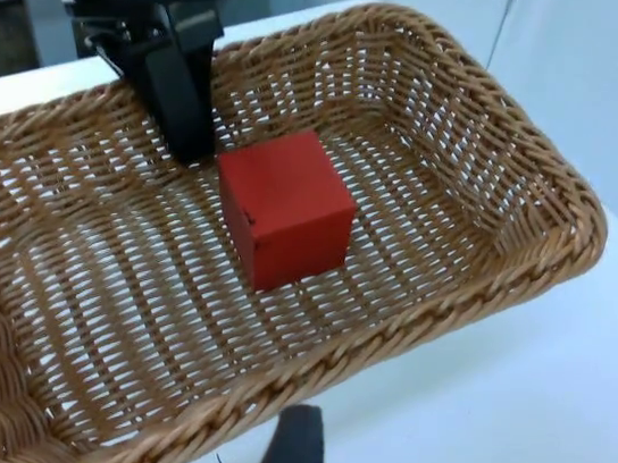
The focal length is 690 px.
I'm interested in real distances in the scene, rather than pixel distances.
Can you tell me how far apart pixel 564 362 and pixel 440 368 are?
106 mm

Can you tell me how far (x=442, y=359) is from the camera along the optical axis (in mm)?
562

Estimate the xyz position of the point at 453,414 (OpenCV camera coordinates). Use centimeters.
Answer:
(11.1, 14.1, 53.0)

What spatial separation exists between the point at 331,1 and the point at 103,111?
0.768 m

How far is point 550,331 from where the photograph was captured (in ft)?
1.947

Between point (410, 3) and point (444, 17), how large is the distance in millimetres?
66

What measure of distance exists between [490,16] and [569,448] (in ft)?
1.525

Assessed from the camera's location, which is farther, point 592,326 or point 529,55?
point 529,55

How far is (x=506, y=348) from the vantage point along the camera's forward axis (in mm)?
577

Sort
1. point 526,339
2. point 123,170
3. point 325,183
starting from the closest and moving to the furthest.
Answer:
1. point 325,183
2. point 123,170
3. point 526,339

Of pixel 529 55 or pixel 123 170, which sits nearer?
pixel 123 170

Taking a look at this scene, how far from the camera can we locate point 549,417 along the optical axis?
53.9 centimetres

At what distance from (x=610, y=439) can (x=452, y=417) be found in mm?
121

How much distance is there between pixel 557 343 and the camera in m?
0.586

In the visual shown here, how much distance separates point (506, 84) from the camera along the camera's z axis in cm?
77.7

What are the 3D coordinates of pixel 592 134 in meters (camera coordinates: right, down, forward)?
(0.276, -0.094, 0.695)

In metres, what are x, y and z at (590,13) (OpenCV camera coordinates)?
(0.256, -0.199, 0.655)

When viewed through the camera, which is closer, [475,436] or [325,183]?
[325,183]

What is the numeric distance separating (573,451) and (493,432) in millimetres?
60

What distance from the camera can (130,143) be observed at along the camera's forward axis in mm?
361

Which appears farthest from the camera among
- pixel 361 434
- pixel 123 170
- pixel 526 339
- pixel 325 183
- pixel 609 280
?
pixel 609 280

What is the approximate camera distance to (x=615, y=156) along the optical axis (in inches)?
26.75

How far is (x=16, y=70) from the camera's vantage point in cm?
188.8
